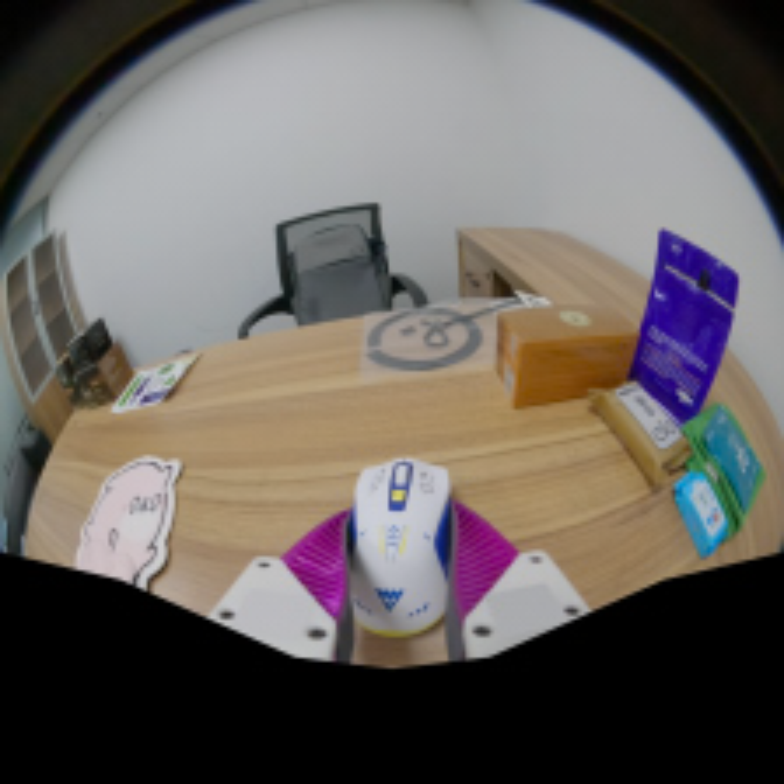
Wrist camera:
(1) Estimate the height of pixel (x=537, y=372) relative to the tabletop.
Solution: 4.2 cm
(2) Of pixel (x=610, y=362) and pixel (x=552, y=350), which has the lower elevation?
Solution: pixel (x=610, y=362)
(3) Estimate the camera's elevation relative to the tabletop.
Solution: 20.8 cm
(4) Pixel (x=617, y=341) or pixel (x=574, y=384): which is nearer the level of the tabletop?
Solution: pixel (x=574, y=384)
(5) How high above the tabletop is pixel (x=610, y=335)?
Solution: 7.3 cm
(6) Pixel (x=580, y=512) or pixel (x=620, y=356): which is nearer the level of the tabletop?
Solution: pixel (x=580, y=512)
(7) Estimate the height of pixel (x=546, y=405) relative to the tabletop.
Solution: 0.0 cm
